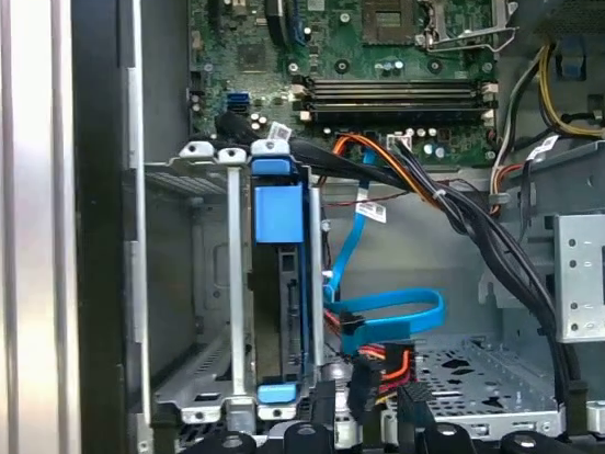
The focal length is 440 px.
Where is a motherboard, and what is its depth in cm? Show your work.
Pixel: (318, 50)
Opposite edges: (191, 66), (494, 66)
Size in the image = 494 − 191 = 303 px
Actual size ≈ 24.2 cm
Distance = focal length × actual size / size in the image = 440 × 24.2 / 303 = 35.1 cm
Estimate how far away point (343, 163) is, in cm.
28.5
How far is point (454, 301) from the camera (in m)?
0.37
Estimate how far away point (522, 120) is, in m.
0.36
